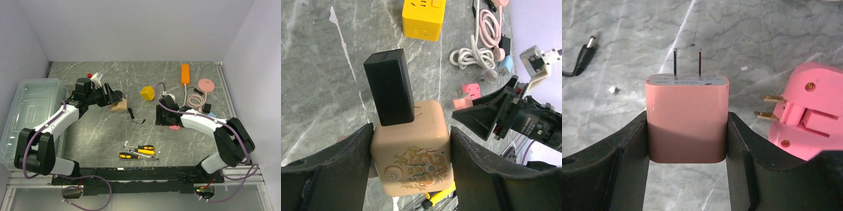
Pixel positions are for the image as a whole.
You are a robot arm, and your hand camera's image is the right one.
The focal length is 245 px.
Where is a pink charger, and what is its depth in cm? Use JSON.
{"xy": [686, 99], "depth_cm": 11.8}
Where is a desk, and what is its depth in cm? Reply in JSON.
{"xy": [569, 126], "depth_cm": 20.4}
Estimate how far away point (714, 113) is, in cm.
12.0
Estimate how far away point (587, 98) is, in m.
0.191
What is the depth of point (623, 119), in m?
0.191
